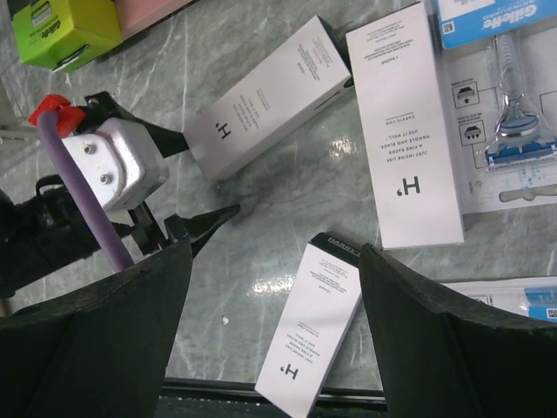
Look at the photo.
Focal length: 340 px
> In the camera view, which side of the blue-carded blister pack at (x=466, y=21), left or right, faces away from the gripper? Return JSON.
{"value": "right"}
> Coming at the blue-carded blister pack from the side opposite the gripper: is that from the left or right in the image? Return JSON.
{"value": "right"}
